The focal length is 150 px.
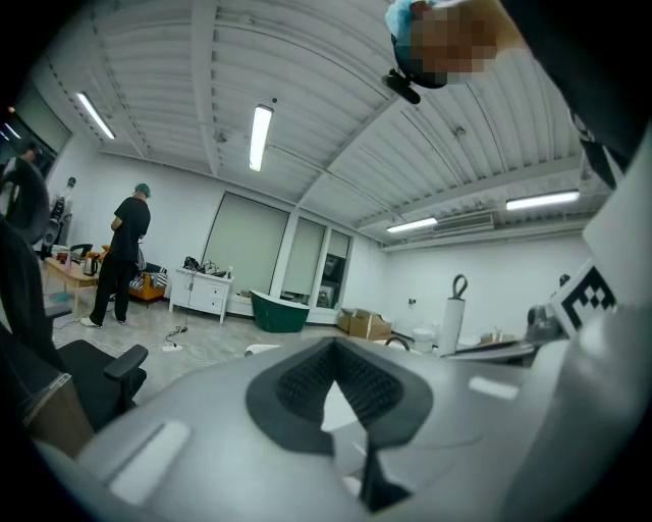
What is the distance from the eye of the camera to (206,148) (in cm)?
157.9

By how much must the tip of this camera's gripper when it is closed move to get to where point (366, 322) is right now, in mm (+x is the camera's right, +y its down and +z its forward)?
(725, 1147, 2709)

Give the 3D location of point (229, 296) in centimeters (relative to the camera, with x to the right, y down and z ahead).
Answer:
(-191.6, 67.9, 262.8)

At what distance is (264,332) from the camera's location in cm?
233.2

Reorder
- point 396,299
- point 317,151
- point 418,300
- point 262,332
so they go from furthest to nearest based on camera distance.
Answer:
1. point 396,299
2. point 418,300
3. point 262,332
4. point 317,151

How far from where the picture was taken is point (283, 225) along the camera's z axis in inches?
130.29

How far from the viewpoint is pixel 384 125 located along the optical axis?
1296 mm

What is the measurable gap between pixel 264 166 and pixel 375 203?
2.181 m

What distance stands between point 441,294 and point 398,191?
96.23 inches

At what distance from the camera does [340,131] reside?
1483 mm

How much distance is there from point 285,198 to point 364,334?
318.9cm

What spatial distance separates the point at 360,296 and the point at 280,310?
2.299m

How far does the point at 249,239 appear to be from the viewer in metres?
2.956

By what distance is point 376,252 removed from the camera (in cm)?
442.6

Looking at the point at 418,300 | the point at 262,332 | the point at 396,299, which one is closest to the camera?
the point at 262,332

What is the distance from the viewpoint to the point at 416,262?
3.720 meters

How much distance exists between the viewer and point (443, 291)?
294.1cm

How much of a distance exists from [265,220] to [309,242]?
3.628 feet

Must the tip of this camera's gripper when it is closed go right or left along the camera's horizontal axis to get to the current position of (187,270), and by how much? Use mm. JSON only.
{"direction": "left", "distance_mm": 2199}

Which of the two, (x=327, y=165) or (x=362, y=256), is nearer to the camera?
(x=327, y=165)

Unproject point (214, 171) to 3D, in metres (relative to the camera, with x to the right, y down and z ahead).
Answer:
(-2.087, -1.638, 2.178)

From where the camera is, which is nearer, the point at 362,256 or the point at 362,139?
the point at 362,139

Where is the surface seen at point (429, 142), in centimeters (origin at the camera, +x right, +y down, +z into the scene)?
(115.0, -136.2, 129.5)

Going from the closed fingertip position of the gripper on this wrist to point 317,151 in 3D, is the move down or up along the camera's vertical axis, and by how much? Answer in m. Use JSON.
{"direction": "up", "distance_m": 1.584}

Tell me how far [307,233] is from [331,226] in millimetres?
673

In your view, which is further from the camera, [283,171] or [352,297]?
[352,297]

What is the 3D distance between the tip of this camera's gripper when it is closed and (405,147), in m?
2.202
